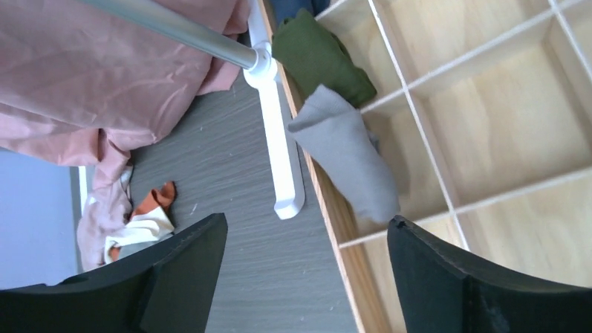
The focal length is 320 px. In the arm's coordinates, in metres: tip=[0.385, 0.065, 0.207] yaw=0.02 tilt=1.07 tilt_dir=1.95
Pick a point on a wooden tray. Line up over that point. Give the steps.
Wooden tray: pixel (497, 113)
Where the gripper would land: (414, 215)
Gap right in the picture: about 0.074 m
Gap up in the picture: about 0.087 m
Picture right, in the arm's axes = (cos(yaw), sin(yaw)) = (cos(0.02), sin(0.02)) = (1.000, 0.020)
Picture up, in the arm's axes = (-sin(yaw), cos(yaw)) = (-0.020, 1.000)
Move = gap right * picture right + gap up * picture up = 0.074 * (1.000, 0.020) + 0.087 * (-0.020, 1.000) = (0.072, 0.088) m
Target = tip + move = (0.385, 0.065) + (0.072, 0.088) = (0.457, 0.153) m
Length of the move = sqrt(0.072^2 + 0.088^2) = 0.114 m
Lined up to begin with (within 0.02 m)? 0.114 >= 0.02, so no
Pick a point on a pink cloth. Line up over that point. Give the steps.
Pink cloth: pixel (101, 81)
Where the gripper would land: (414, 215)
Gap right in the picture: about -0.273 m
Gap up in the picture: about 0.138 m
Picture right, in the arm's axes = (cos(yaw), sin(yaw)) = (cos(0.02), sin(0.02)) = (1.000, 0.020)
Picture up, in the arm's axes = (-sin(yaw), cos(yaw)) = (-0.020, 1.000)
Move = gap right * picture right + gap up * picture up = -0.273 * (1.000, 0.020) + 0.138 * (-0.020, 1.000) = (-0.276, 0.133) m
Target = tip + move = (0.385, 0.065) + (-0.276, 0.133) = (0.109, 0.198) m
Length of the move = sqrt((-0.276)^2 + 0.133^2) = 0.306 m
Lined up to begin with (within 0.02 m)? 0.306 >= 0.02, so no
